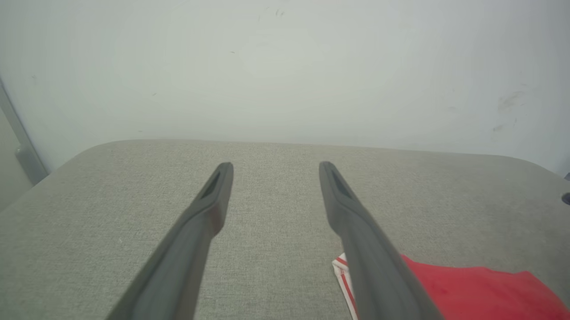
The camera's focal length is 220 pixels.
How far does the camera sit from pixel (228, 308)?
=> The depth is 19.2 centimetres.
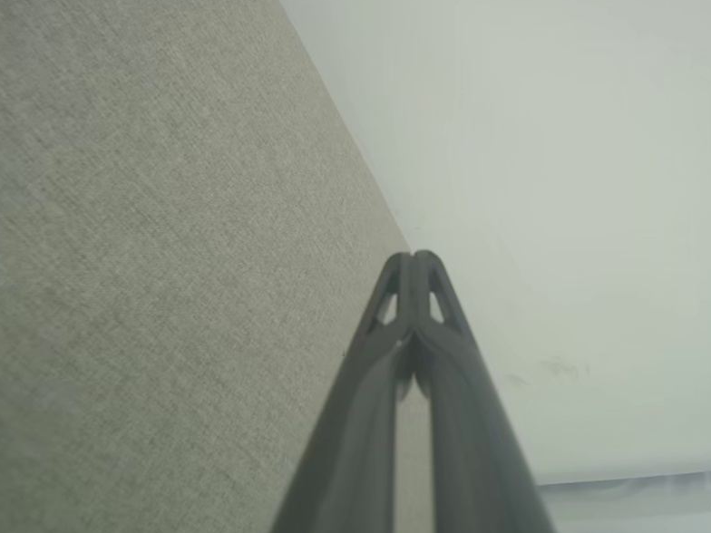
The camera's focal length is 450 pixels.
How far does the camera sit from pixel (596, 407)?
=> The depth is 92.8 centimetres.
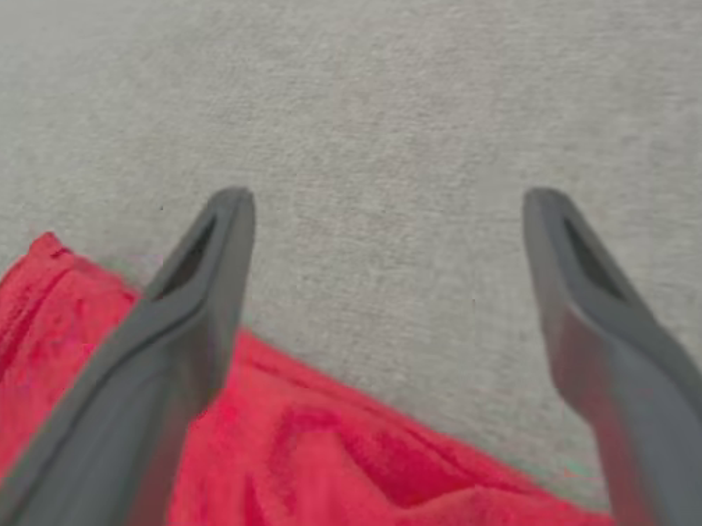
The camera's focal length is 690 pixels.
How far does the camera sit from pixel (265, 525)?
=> The depth is 17.6 centimetres.
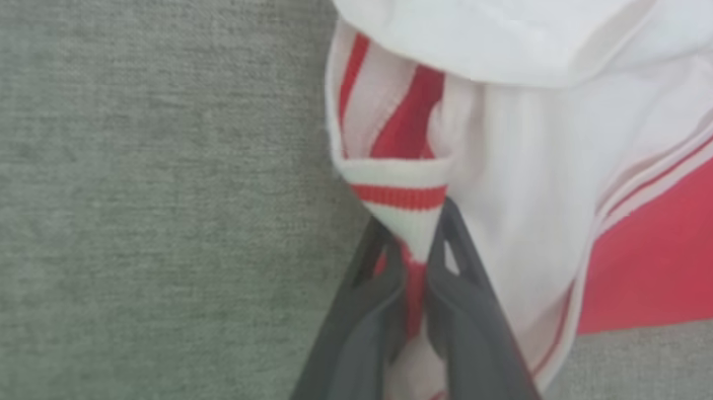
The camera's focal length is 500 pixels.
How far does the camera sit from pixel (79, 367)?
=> The depth is 11.5 centimetres.
